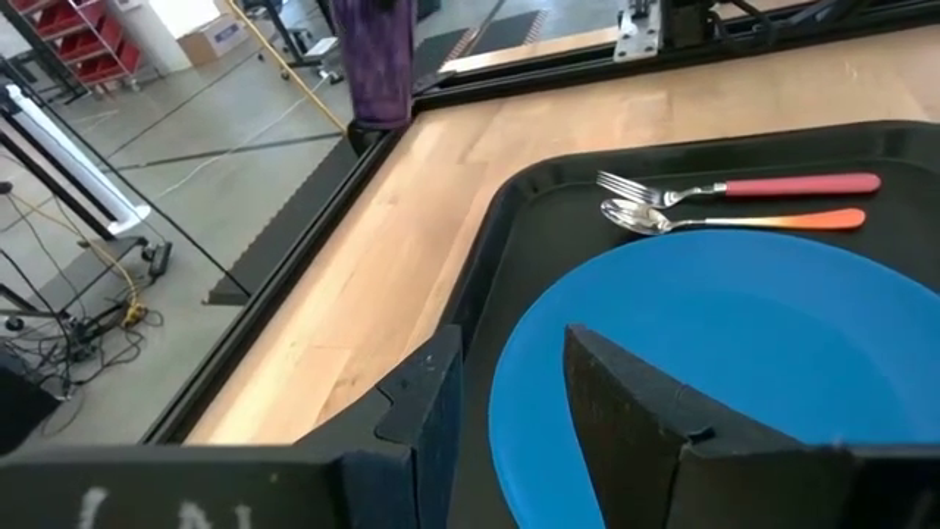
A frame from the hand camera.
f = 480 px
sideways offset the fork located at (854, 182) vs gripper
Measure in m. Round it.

0.26m right

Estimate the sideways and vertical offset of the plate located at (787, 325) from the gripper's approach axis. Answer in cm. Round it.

17cm right; 7cm down

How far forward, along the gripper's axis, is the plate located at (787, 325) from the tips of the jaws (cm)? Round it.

15cm

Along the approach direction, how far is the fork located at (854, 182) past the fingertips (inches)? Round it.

10in

